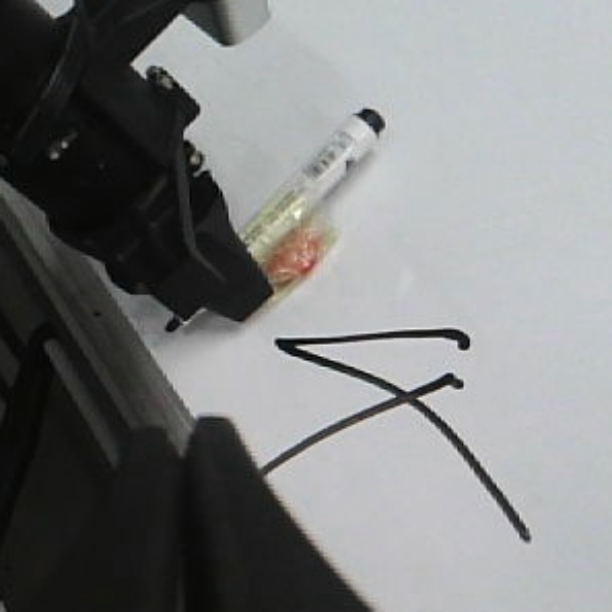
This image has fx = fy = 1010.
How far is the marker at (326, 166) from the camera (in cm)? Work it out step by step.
True span ≈ 7.9 cm
Endpoints: (250, 249), (376, 113)
Span in pixels = √((376 − 250)² + (249 − 113)²) = 185 px
Depth = focal length × true span / span in pixels = 1010 × 7.9 / 185 = 43.1 cm
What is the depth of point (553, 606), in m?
0.343
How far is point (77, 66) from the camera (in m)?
0.332
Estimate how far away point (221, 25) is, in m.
0.353
